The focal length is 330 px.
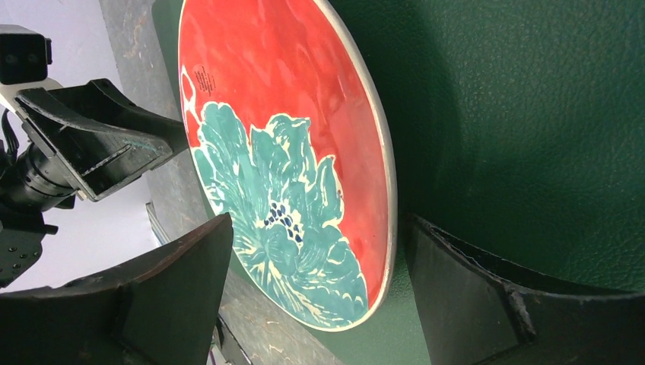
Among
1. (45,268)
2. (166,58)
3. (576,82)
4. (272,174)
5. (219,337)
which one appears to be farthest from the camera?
(45,268)

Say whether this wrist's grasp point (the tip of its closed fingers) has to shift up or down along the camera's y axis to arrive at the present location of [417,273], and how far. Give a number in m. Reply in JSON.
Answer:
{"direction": "down", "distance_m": 0.018}

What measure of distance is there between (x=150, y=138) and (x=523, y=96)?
26.1 centimetres

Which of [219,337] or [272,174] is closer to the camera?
[272,174]

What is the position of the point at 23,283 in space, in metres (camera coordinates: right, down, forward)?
(-0.628, 0.211, 0.690)

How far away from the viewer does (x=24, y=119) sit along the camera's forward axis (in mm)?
265

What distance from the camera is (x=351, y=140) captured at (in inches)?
5.72

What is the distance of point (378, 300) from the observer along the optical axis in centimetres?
14.7

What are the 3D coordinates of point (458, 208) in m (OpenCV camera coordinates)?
(0.054, 0.010, 0.130)

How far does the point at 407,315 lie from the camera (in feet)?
0.57

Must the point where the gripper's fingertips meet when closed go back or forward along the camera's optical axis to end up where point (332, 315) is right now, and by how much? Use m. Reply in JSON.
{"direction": "forward", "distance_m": 0.030}

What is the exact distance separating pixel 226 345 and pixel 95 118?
41.6 cm

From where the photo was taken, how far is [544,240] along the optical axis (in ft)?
0.35

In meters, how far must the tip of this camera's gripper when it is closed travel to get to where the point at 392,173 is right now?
0.04

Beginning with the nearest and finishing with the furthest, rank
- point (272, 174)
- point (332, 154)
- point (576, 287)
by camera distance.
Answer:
point (576, 287) < point (332, 154) < point (272, 174)

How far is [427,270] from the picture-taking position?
11.4 centimetres

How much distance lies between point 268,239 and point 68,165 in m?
0.18

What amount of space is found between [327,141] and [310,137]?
14 mm

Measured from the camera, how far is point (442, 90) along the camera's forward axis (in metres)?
0.12

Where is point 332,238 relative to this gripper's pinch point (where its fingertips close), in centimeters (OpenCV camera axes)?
(0.8, 1.3, 2.6)

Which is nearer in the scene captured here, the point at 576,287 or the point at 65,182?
the point at 576,287

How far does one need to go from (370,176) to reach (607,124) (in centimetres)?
7.7

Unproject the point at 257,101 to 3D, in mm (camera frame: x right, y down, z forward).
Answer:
(-39, -50, 202)

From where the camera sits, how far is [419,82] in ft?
0.41

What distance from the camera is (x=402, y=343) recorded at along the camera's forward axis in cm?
18.5

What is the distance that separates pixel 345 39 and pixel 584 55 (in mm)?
73

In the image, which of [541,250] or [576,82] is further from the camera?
[541,250]
